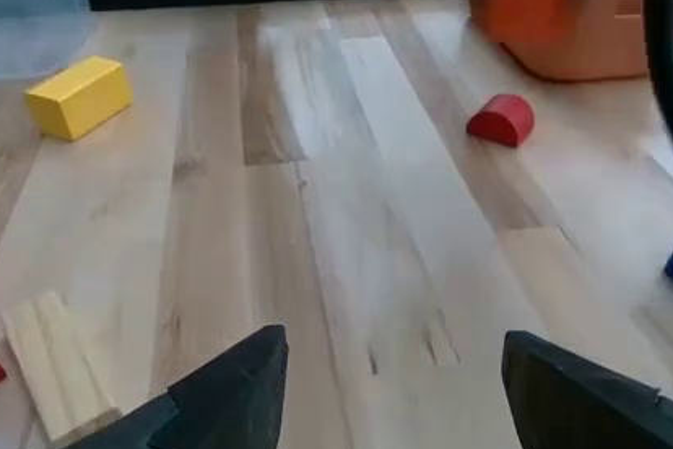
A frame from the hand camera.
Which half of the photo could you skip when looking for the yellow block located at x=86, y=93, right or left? Right
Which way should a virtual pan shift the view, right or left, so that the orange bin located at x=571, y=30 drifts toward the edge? Left
